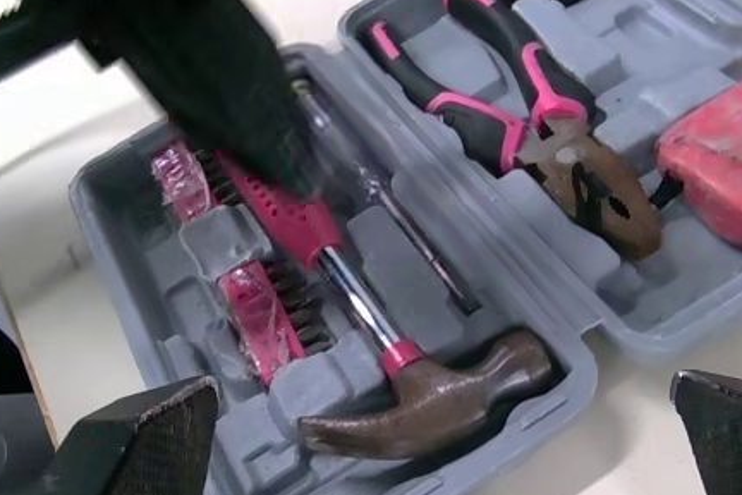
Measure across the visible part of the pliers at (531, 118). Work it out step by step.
Real size ≈ 4.9 cm
Endpoints: (483, 167), (574, 76)
Size in the image = √((574 − 483)² + (167 − 76)²) = 129 px
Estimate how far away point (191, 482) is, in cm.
8.9
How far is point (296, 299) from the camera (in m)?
0.232
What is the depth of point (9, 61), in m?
0.171
